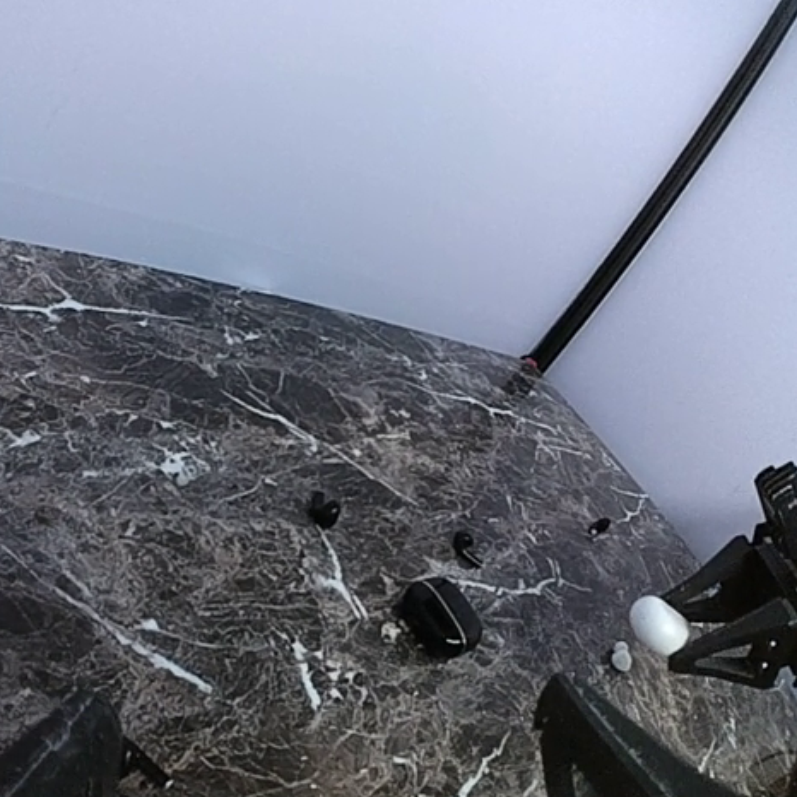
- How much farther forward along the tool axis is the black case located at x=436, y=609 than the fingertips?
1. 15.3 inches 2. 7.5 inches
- 2
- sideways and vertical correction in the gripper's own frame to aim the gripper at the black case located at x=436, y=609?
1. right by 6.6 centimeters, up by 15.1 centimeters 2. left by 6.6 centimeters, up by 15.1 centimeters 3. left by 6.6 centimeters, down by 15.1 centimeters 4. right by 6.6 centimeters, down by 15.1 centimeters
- 4
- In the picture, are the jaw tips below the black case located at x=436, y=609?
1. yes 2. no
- 1
